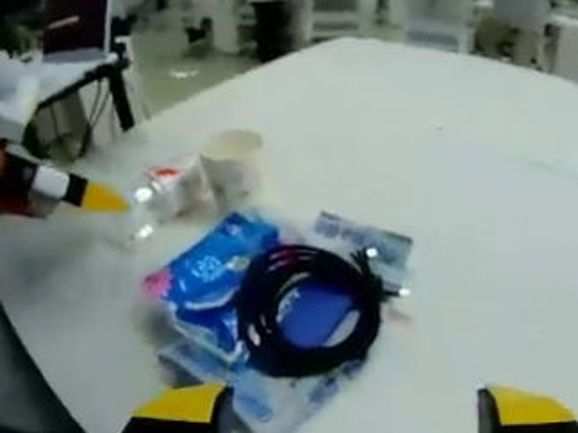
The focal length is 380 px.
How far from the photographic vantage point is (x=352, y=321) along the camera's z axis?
0.945ft

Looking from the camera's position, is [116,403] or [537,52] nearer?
[116,403]

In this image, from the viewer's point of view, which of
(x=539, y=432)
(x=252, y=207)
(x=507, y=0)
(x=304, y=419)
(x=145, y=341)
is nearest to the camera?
(x=539, y=432)

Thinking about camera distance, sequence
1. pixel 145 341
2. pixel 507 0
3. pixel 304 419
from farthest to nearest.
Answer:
pixel 507 0, pixel 145 341, pixel 304 419

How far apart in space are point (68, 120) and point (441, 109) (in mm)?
1813

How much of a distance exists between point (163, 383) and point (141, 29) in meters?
5.120

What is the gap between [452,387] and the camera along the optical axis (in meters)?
0.233

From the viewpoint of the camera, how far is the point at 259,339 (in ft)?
0.881

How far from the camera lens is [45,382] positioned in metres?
0.261

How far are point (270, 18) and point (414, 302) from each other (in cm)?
332.5

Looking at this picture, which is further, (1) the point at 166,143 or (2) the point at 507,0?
(2) the point at 507,0

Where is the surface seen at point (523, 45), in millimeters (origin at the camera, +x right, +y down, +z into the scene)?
(1748, -1330, 2246)

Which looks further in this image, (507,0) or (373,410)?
(507,0)

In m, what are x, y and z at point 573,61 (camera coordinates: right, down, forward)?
(2.246, -1.276, 2.198)

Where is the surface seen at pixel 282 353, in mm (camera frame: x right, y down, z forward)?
(-6, 98, 258)

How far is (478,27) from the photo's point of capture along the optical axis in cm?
238.8

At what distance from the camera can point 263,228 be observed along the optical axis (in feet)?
1.079

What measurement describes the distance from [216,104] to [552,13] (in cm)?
305.5

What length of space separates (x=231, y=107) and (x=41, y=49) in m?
0.510

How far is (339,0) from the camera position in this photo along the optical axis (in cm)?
262.2

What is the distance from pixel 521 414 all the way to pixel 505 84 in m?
0.870

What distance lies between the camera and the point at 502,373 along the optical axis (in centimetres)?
23.2

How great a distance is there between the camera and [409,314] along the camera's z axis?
292 mm
